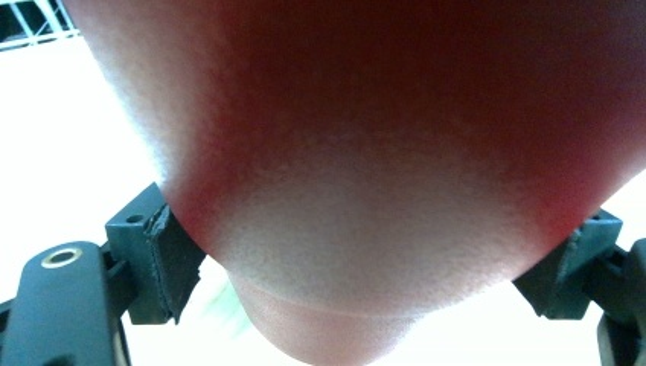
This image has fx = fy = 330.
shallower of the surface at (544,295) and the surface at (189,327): the surface at (544,295)
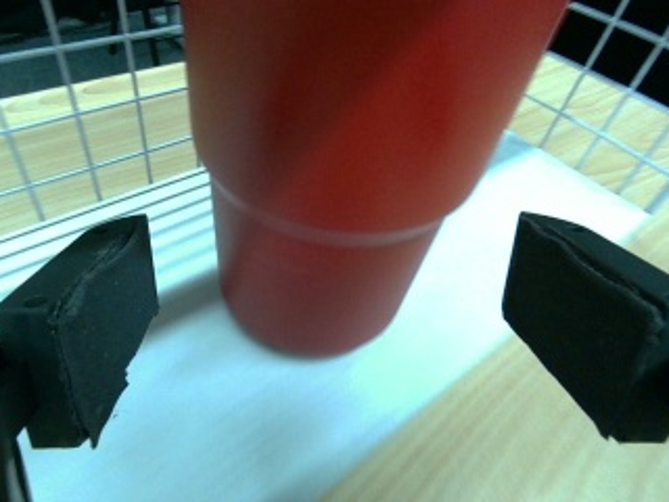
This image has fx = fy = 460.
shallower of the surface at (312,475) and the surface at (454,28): the surface at (454,28)
